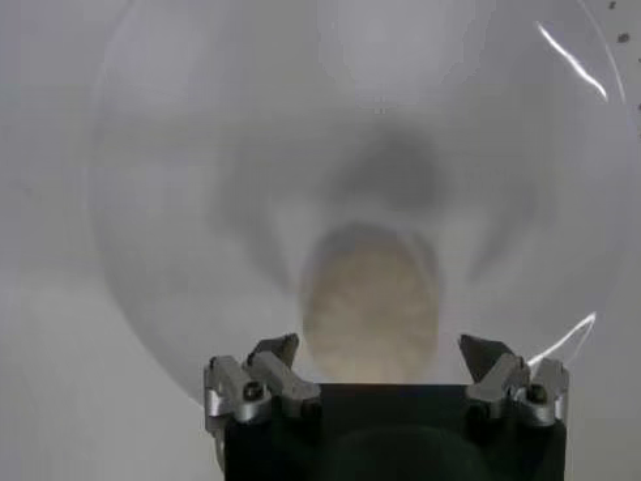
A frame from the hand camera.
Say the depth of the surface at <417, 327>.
10.6 in
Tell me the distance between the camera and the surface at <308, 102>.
10.2 in
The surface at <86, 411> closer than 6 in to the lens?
no
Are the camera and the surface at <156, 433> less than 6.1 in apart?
no
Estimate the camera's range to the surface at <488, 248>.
10.6 in
